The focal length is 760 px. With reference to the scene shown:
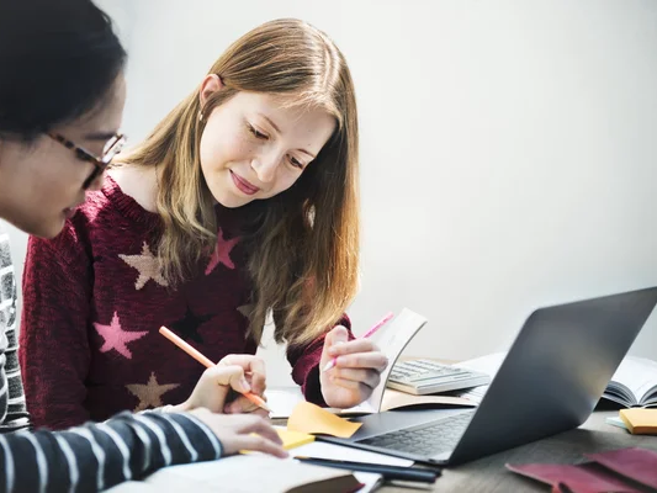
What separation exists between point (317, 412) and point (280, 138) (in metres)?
0.40

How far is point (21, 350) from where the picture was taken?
1.09m

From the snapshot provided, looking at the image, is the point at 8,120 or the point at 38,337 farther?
the point at 38,337

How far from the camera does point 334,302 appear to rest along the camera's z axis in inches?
50.6

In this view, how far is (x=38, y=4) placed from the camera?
68 cm

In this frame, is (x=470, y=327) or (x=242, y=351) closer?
(x=242, y=351)

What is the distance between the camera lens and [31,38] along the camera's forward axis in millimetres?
674

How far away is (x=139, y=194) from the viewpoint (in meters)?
1.20

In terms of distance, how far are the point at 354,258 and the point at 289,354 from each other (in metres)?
0.20

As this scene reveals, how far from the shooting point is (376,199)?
2004mm

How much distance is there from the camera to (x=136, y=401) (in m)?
1.19

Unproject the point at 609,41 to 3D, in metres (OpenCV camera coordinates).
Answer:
(0.68, -0.50, 1.86)

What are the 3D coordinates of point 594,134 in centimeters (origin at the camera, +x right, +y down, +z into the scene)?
(66, -28, 189)

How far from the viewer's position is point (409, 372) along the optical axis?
1174 mm

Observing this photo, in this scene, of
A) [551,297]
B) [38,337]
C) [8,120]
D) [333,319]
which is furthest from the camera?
[551,297]

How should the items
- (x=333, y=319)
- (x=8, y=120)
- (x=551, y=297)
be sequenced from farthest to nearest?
(x=551, y=297) > (x=333, y=319) > (x=8, y=120)

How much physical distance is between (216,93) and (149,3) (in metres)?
0.69

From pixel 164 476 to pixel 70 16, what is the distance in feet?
1.35

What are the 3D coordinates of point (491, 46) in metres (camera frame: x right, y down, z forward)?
(0.40, -0.50, 1.90)

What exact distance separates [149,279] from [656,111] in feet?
4.32

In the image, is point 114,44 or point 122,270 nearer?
point 114,44

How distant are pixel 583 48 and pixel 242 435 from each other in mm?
1513

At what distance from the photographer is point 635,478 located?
0.68 m
